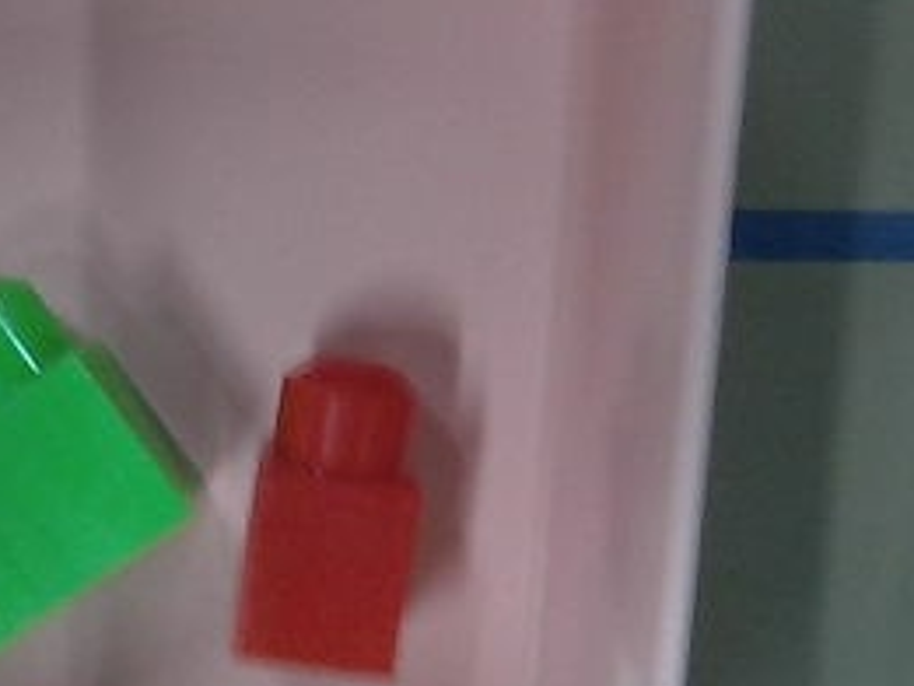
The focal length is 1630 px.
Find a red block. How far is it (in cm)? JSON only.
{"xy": [334, 523], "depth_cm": 30.6}
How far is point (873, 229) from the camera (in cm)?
32.2
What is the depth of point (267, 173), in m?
0.321
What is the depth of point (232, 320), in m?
0.325
